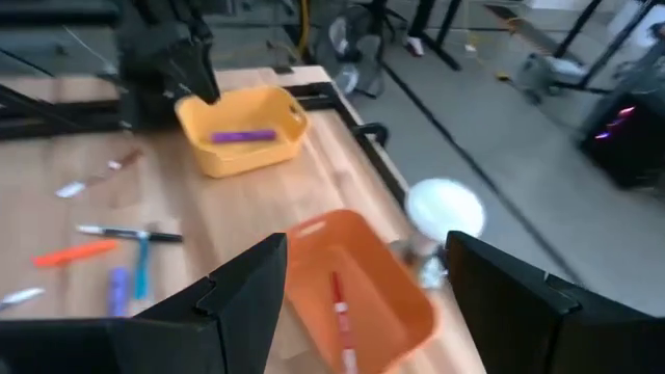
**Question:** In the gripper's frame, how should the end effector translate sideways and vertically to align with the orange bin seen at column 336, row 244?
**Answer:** left: 1.6 cm, then down: 21.0 cm

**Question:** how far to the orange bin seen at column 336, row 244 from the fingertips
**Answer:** 41.8 cm

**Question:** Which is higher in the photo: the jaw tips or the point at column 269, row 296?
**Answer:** the jaw tips

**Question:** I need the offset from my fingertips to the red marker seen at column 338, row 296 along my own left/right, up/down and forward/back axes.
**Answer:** left: 1.3 cm, then down: 25.0 cm, then forward: 28.9 cm

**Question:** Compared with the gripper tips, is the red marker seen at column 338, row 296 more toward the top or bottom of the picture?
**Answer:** bottom

